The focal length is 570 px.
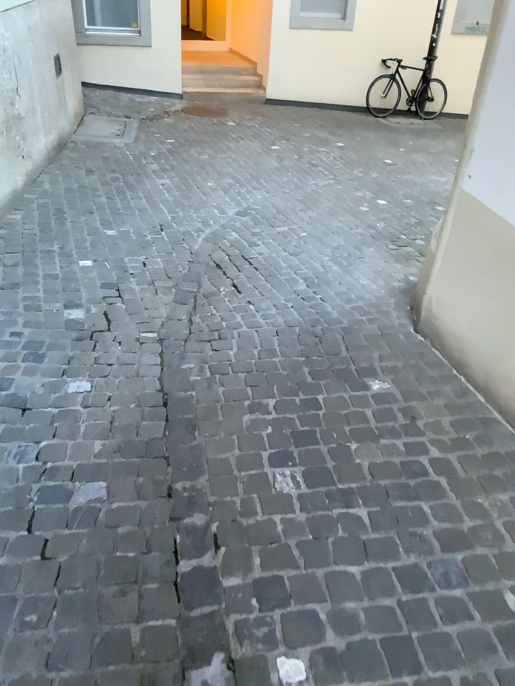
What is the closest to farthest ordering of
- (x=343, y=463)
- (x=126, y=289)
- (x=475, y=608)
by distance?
(x=475, y=608), (x=343, y=463), (x=126, y=289)

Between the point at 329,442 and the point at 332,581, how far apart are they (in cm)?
61

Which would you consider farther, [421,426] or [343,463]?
[421,426]

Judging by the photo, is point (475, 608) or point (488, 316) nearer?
point (475, 608)

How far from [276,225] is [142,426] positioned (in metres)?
2.65

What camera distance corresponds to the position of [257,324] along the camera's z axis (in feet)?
9.71

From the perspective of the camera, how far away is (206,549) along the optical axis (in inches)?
65.9

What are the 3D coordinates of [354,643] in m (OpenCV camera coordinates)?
(0.24, 0.77, 1.42)

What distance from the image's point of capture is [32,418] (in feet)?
7.11

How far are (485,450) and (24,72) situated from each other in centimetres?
433

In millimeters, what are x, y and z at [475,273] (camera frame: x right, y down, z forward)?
(908, -259, 2371)

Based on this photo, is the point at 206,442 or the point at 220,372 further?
the point at 220,372

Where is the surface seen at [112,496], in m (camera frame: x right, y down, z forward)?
(-0.46, 0.52, 1.84)

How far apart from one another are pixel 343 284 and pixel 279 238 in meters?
0.88

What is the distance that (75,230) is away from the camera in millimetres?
3973

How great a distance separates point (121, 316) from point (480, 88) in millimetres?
1956

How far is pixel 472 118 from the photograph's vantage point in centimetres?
235

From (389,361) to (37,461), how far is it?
5.09ft

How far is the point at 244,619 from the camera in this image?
1.48 meters

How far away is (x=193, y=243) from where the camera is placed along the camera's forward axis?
3.98 m

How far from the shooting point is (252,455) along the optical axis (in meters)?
2.05

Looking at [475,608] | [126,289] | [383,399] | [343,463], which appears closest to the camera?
[475,608]

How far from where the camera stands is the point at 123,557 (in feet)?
5.33
